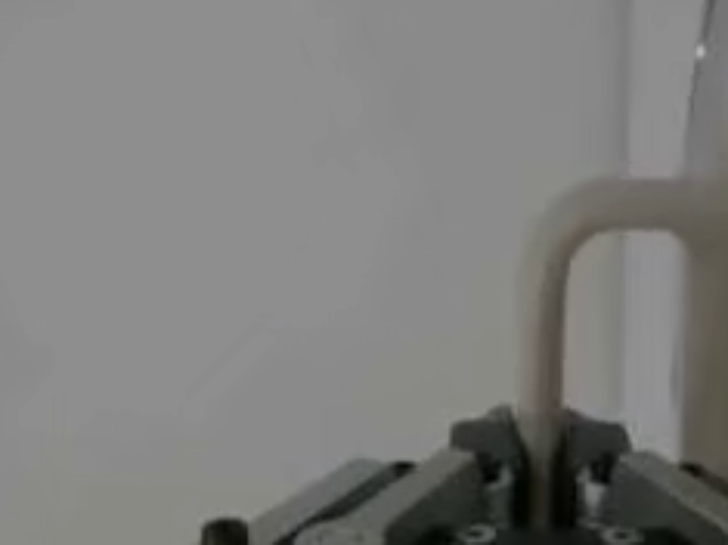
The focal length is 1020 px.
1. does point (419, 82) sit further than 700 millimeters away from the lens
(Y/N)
N
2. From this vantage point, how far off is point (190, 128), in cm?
41.3
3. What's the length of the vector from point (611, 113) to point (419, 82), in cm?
8.0
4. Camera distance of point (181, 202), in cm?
42.2
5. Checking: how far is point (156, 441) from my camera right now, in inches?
17.9
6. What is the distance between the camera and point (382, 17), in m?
0.398
